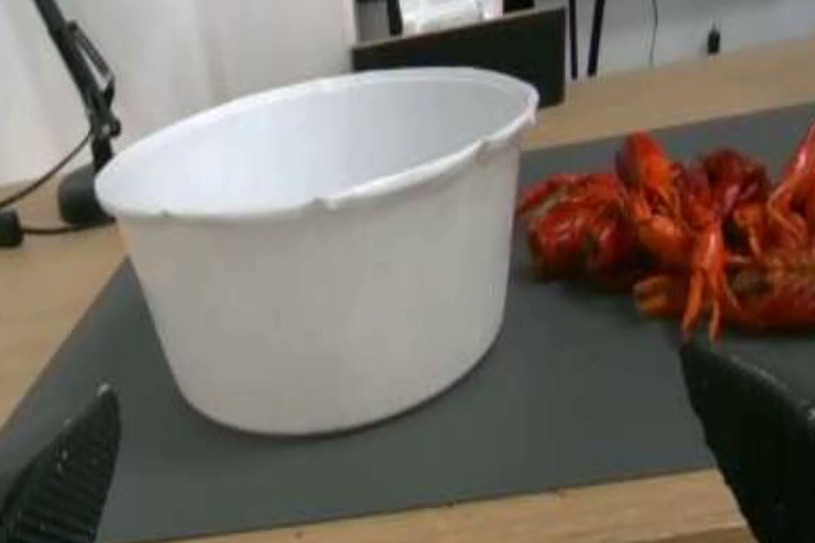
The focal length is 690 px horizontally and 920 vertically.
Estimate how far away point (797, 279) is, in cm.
31.3
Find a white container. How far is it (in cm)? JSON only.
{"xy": [318, 225], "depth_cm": 27.5}
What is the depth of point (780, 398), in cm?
8.8
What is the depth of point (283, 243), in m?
0.28
